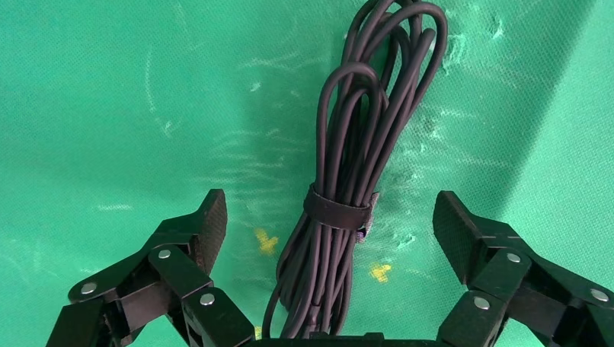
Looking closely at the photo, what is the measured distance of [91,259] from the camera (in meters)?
0.186

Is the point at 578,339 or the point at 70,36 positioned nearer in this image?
the point at 578,339

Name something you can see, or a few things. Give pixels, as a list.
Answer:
- data cable (346, 170)

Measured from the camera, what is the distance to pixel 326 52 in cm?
15.4

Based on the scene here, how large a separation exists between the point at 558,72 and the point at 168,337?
0.820 feet

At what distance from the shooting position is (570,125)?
157 millimetres

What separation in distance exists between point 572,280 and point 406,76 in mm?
87

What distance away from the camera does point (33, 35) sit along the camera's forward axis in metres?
0.159

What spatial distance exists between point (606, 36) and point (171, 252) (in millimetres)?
202

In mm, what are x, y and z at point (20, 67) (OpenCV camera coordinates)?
(-138, -51, 162)

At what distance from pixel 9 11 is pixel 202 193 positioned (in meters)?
0.120

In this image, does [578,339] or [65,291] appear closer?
[578,339]

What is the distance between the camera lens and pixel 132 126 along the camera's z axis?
0.547 feet

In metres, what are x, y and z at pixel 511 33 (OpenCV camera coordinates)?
(0.092, -0.064, 0.148)

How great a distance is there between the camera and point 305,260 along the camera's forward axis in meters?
0.154

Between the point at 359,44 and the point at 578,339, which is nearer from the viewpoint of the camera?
the point at 578,339

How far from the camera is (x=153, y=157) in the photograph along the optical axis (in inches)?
6.69

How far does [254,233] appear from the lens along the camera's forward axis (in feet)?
0.583
